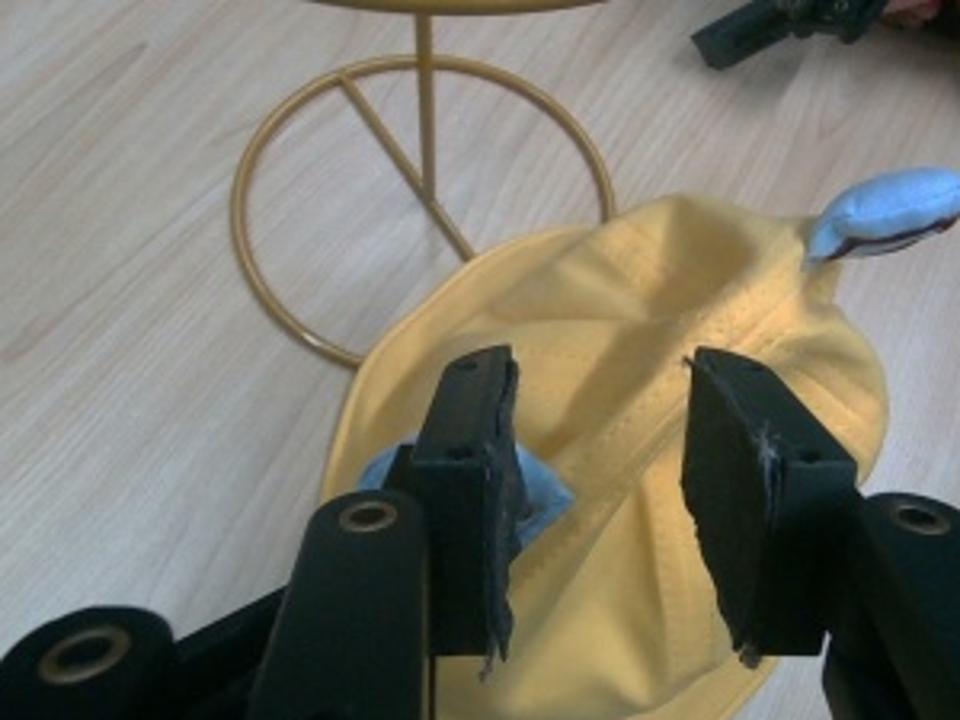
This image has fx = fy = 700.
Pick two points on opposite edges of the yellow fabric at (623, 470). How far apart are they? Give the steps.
Physical size: about 18.8 cm
Endpoints: (519, 242), (733, 711)
Size in pixels = sqrt((733 - 519)^2 + (711 - 242)^2) = 516 px
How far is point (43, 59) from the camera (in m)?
0.30
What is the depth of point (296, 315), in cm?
27.3
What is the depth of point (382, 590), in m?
0.06
